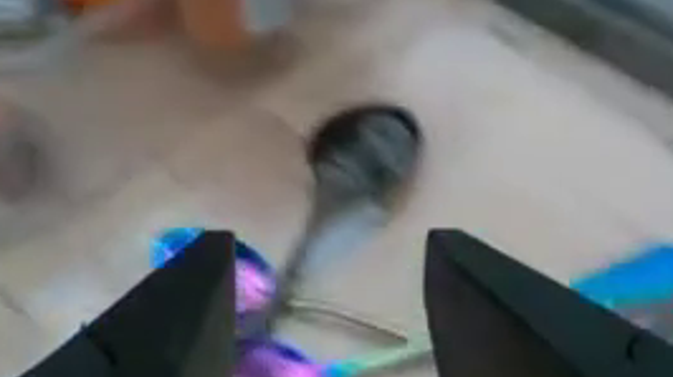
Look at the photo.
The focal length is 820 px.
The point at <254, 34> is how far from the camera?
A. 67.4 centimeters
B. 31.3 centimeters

B. 31.3 centimeters

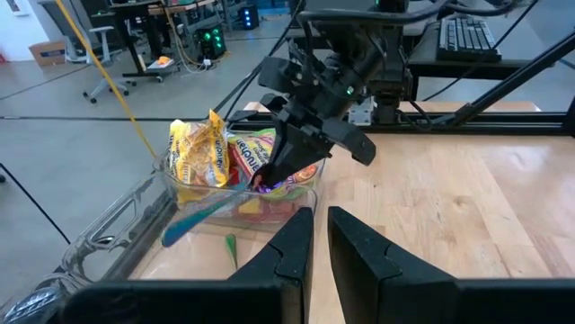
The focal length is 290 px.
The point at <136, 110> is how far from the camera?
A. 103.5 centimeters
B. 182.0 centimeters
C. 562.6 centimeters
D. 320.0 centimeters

D. 320.0 centimeters

